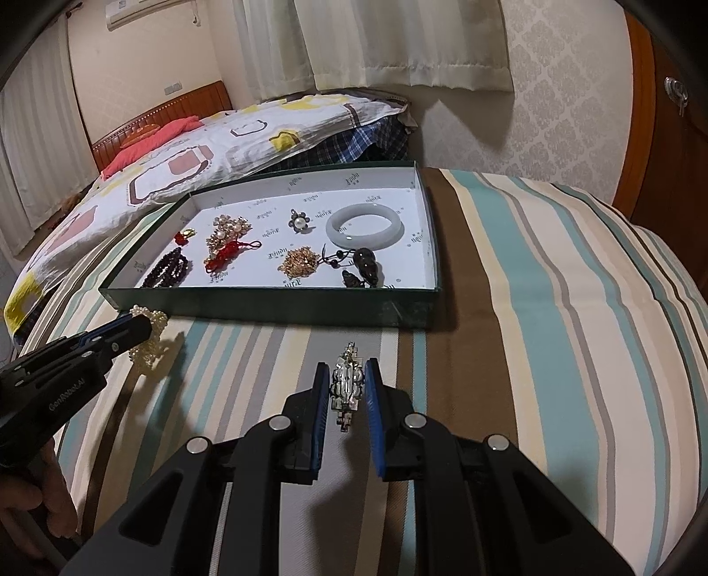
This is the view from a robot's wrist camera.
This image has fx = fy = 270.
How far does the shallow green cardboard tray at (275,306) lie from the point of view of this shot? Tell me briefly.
Measured from the camera, the shallow green cardboard tray at (275,306) is 0.168 m away.

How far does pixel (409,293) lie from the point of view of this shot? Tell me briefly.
Measured from the camera, pixel (409,293) is 0.142 m away.

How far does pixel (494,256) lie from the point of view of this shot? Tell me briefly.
Measured from the camera, pixel (494,256) is 0.198 m away.

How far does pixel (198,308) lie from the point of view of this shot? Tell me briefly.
Measured from the camera, pixel (198,308) is 0.187 m away.

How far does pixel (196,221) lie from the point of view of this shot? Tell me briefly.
Measured from the camera, pixel (196,221) is 0.331 m away.

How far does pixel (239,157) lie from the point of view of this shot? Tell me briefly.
Measured from the camera, pixel (239,157) is 0.597 m away.

